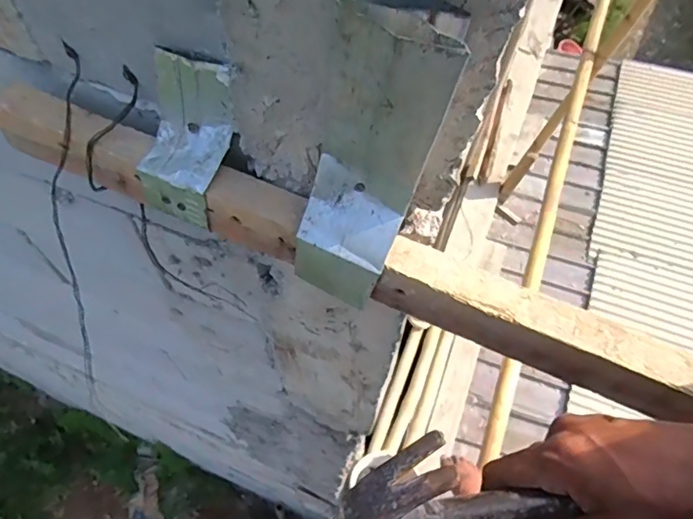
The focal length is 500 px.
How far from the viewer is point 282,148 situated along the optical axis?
0.363 m

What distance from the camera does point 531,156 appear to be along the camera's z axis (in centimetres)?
268.5

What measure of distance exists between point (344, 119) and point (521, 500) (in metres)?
0.238

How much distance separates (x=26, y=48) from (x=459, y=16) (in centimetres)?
36.9

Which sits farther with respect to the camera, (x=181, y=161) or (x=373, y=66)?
(x=181, y=161)

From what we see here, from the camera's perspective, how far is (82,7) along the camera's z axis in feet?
1.156

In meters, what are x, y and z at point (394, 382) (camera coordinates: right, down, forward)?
(0.201, 0.514, 2.093)

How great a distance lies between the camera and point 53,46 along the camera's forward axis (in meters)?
0.399

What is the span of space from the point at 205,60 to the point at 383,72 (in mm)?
157

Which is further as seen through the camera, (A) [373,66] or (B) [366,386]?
(B) [366,386]

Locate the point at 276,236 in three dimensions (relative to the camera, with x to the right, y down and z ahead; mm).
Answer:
(-55, -18, 393)

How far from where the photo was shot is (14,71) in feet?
1.489

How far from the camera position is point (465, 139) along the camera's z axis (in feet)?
0.998

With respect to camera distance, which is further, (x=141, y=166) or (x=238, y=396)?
(x=238, y=396)

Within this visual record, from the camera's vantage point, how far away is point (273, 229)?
0.388 metres

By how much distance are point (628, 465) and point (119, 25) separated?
42.0 cm

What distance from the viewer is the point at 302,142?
0.351 m

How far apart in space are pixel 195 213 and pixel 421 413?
1.990 m

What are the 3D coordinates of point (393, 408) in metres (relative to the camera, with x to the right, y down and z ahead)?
(0.199, 0.625, 2.096)

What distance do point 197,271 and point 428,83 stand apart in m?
0.483

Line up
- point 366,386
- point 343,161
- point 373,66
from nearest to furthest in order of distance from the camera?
point 373,66, point 343,161, point 366,386

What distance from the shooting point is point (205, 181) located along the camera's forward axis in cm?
38.6

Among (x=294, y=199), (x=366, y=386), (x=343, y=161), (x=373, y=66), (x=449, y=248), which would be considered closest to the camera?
(x=373, y=66)
